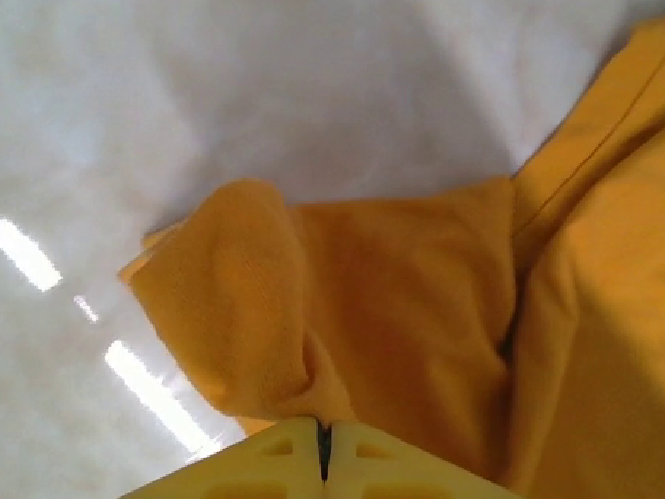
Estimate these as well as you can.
The range from the camera to the spot at <401, 85> is 0.200 meters.
Looking through the camera, the spot at <267, 57> is about 0.194 meters away.
From the lens, the spot at <563, 234> is about 0.211 meters away.
The picture puts the spot at <248, 54> at a depth of 0.193 meters.
